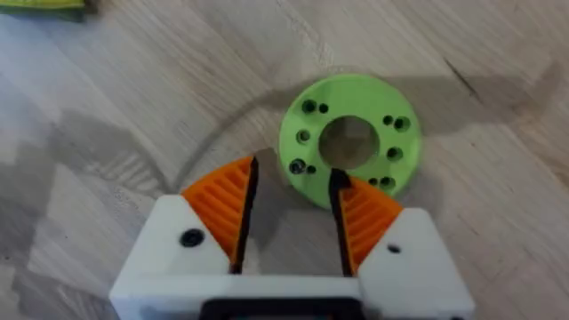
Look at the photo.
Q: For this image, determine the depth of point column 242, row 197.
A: 167 mm
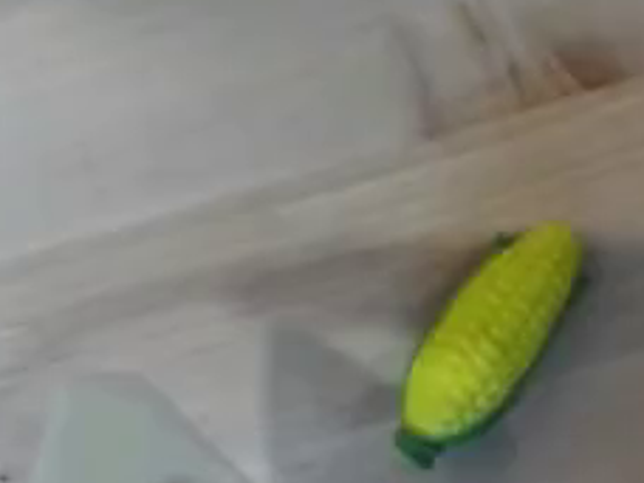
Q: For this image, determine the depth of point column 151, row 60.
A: 377 mm
